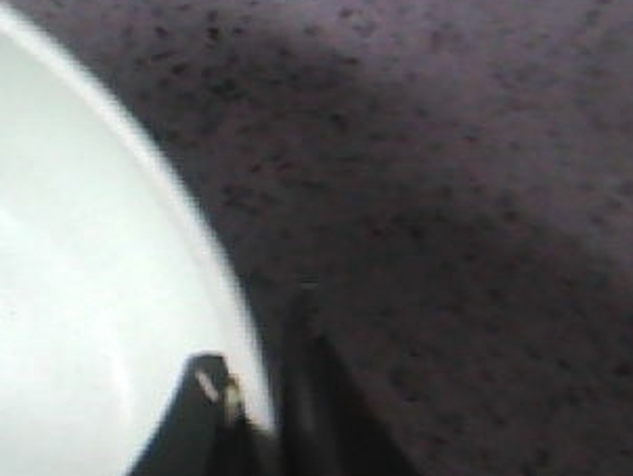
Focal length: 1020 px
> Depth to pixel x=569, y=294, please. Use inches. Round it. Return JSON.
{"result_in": 8}
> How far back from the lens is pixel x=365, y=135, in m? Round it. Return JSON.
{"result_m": 0.20}
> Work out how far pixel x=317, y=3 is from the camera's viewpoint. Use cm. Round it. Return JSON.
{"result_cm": 20}
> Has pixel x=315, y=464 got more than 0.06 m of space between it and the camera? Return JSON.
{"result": true}
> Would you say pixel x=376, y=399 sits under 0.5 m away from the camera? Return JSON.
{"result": true}
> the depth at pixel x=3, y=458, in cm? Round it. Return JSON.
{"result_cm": 16}
